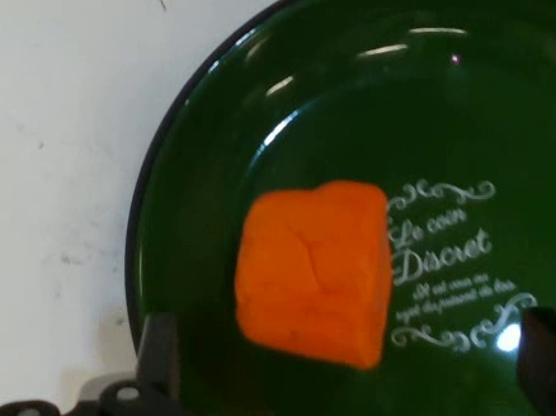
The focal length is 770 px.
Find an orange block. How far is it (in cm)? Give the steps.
Position in the image: (316, 272)
Endpoints: (304, 356), (324, 183)
Span in the image = sqrt((324 - 304)^2 + (356 - 183)^2) = 174 px
Physical span ≈ 5.9 cm
Distance = focal length * physical span / span in the image = 770 * 5.9 / 174 = 26.1 cm
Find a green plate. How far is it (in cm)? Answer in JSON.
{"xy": [216, 124], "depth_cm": 30.3}
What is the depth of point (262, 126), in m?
0.308
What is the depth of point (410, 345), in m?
0.289
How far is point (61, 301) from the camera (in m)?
0.322
